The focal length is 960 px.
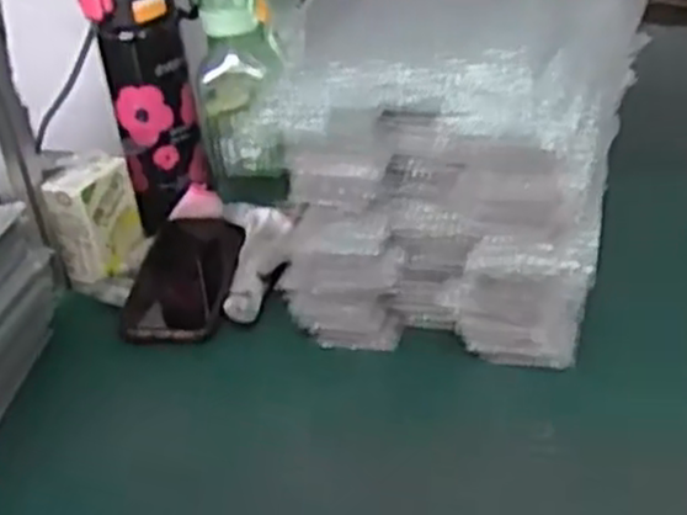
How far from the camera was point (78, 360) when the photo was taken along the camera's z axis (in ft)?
2.48

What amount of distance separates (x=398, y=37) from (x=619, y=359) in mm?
370

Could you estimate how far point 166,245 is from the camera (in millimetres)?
963

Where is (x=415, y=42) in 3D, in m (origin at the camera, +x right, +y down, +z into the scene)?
(0.067, -0.199, 0.905)

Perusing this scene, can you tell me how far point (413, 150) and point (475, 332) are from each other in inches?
5.60

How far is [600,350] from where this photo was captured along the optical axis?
72.6 centimetres

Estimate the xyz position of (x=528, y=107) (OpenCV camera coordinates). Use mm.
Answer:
(119, -96, 620)

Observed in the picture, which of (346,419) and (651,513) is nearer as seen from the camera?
(651,513)

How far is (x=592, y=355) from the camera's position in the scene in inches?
28.29

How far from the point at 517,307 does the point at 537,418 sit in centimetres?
8.4

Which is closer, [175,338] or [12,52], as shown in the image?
[175,338]

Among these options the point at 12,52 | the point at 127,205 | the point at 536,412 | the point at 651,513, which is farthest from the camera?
the point at 12,52

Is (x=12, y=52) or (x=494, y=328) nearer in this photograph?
(x=494, y=328)

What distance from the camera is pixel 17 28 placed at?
3.507ft

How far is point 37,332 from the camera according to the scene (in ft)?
2.55

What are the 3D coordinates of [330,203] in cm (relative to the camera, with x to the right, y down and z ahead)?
(-0.9, -3.9, 71.9)

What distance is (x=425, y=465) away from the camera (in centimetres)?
62.2

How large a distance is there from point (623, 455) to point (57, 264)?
52.0cm

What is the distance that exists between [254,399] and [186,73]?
0.32 m

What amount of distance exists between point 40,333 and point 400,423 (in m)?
0.31

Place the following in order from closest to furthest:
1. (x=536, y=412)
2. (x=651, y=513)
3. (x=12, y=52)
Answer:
(x=651, y=513) < (x=536, y=412) < (x=12, y=52)

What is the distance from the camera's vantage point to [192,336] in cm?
78.3

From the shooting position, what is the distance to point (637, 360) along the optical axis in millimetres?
711
